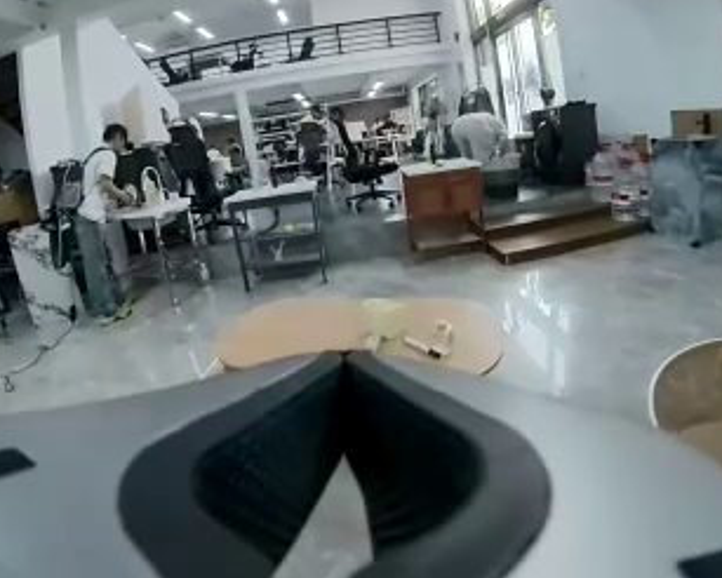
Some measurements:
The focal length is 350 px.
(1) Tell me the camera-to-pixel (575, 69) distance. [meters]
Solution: 3.51 m
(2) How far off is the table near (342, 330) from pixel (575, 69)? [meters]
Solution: 4.50 m
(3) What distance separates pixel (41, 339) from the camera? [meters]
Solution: 2.32 m
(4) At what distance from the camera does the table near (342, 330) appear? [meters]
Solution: 1.33 m
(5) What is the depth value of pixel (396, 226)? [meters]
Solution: 3.21 m
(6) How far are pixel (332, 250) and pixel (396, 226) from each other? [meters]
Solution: 0.62 m
